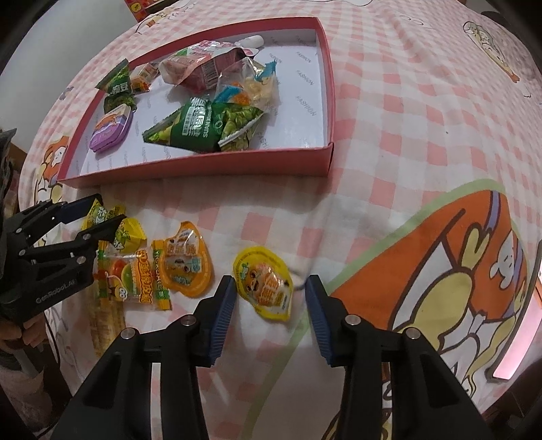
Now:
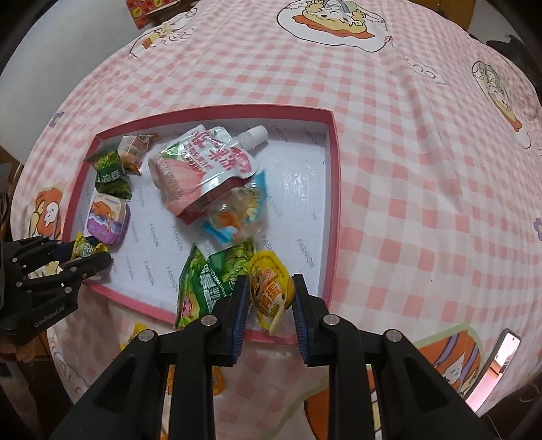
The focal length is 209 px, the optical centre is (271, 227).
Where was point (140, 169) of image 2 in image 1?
[149, 87]
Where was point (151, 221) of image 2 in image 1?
[156, 115]
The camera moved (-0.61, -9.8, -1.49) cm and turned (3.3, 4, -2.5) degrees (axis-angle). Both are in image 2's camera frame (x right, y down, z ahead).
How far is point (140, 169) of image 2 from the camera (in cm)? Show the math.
Same point in image 1: (149, 87)
Lens distortion: too large to triangulate
Depth ≈ 18.5 cm
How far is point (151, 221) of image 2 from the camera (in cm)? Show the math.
Same point in image 1: (156, 115)
Lens distortion: too large to triangulate
Depth ≈ 16.8 cm
